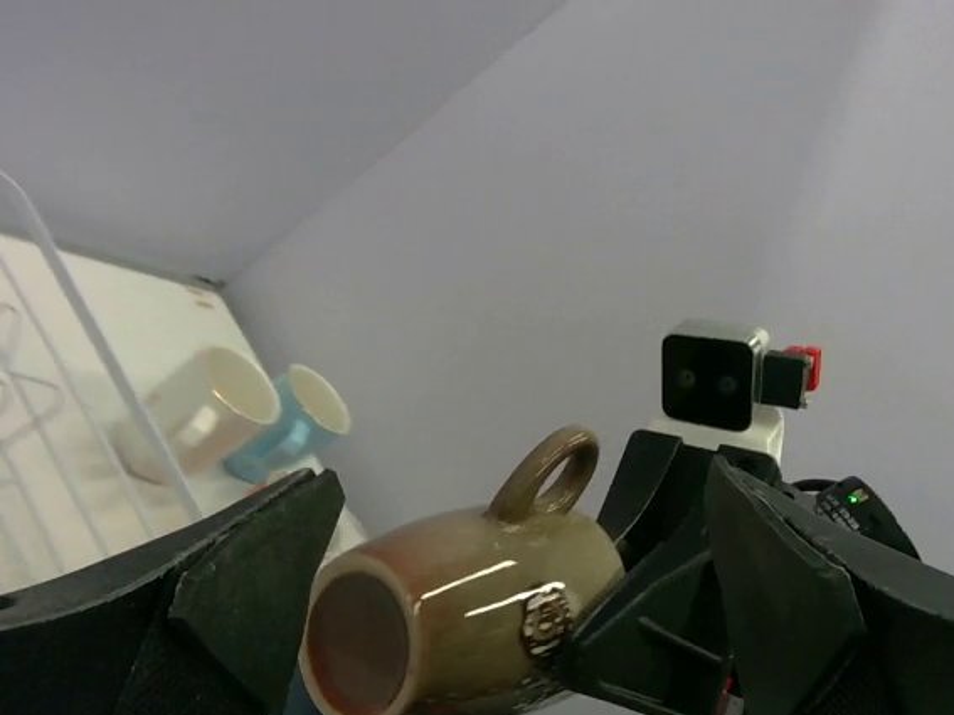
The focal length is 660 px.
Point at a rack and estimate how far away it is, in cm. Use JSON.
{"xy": [69, 495], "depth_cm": 47.2}
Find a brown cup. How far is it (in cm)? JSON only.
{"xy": [439, 621], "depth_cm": 15.1}
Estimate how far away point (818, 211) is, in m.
0.74
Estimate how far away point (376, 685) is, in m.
0.15
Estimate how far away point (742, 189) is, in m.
0.76
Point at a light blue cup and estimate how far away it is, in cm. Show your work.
Position in the image: (315, 416)
Edges: (229, 470), (333, 387)
Size in pixels = √((333 − 229)² + (470 − 387)²) = 133 px
Physical size ≈ 12.9 cm
Depth = focal length × physical size / size in pixels = 660 × 12.9 / 133 = 64.0 cm
